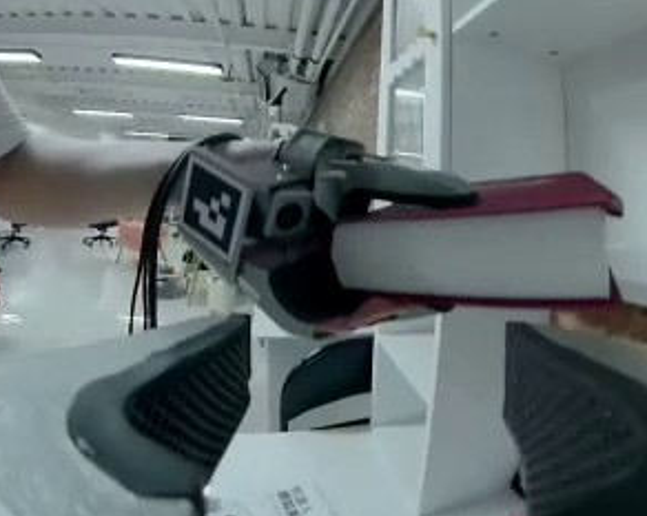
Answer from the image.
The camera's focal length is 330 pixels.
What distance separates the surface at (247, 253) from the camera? 0.209 meters
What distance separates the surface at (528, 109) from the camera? 0.444 meters
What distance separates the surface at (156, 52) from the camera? 3.320 meters
